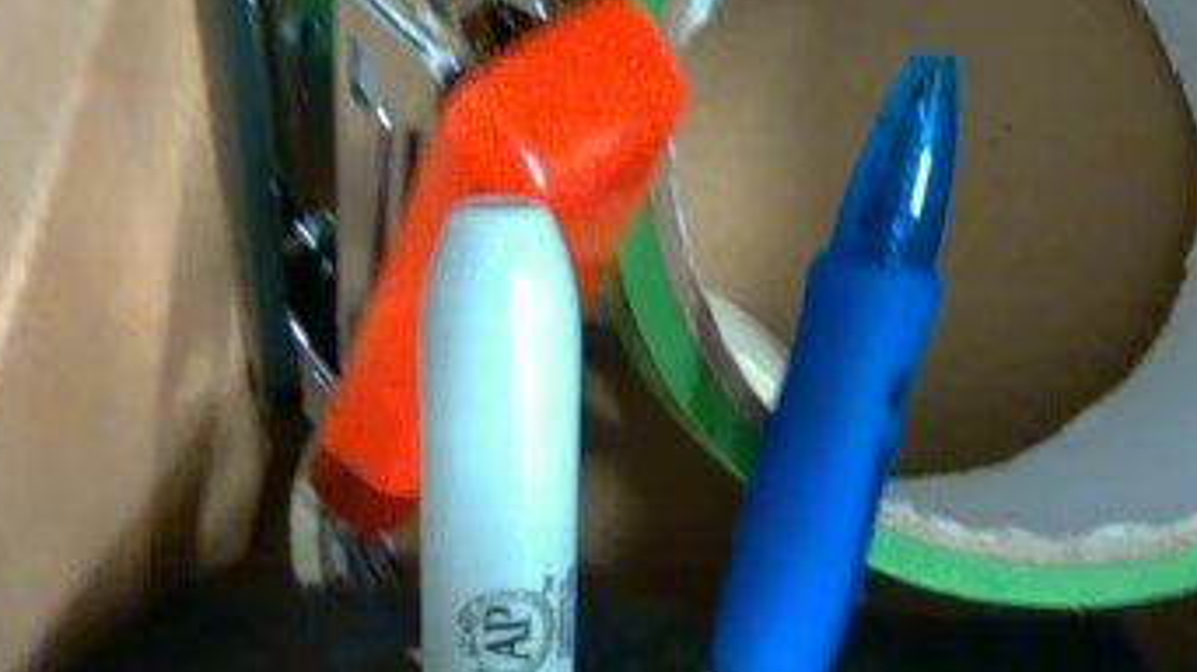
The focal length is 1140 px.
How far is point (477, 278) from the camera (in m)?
0.067
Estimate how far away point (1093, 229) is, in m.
0.159
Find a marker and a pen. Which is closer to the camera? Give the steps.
Marker: pixel (502, 355), depth ≈ 6.8 cm
Pen: pixel (869, 288), depth ≈ 9.3 cm
Depths: 6.8 < 9.3
Answer: marker
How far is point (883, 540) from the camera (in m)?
0.110
